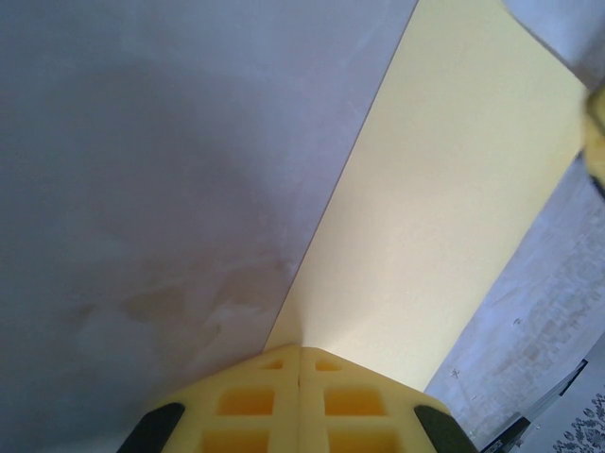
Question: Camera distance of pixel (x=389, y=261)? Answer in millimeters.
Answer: 98 mm

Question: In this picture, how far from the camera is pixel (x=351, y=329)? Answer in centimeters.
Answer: 10.4 cm

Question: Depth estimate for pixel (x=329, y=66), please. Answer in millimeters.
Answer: 58 mm

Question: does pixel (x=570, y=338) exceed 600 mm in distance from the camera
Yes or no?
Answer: No

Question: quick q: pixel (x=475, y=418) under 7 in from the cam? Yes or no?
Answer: No

